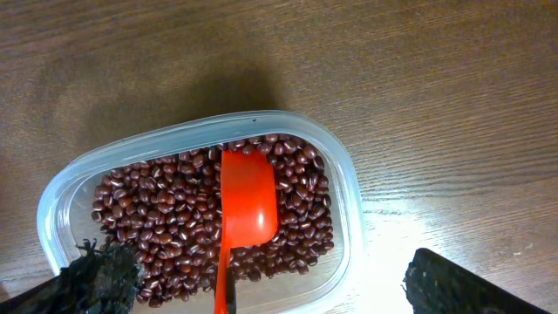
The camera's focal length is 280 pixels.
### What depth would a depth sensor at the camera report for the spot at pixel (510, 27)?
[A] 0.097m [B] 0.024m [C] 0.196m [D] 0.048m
[C] 0.196m

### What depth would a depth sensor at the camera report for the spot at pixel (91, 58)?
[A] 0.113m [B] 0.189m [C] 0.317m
[B] 0.189m

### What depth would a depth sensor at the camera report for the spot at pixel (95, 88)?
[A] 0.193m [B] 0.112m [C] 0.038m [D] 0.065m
[A] 0.193m

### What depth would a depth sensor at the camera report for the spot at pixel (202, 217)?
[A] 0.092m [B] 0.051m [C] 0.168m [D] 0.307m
[C] 0.168m

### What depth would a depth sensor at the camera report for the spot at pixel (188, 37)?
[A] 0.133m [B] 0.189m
[B] 0.189m

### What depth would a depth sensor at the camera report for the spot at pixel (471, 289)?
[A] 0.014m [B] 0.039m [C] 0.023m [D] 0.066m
[D] 0.066m

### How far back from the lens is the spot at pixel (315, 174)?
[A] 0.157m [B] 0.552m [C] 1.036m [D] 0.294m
[A] 0.157m

